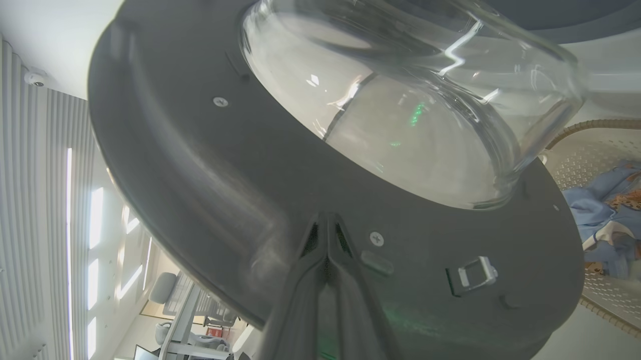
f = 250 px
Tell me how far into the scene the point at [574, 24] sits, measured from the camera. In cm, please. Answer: 24.5
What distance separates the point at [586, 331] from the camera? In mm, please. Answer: 384
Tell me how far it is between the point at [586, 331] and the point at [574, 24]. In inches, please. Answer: 18.4
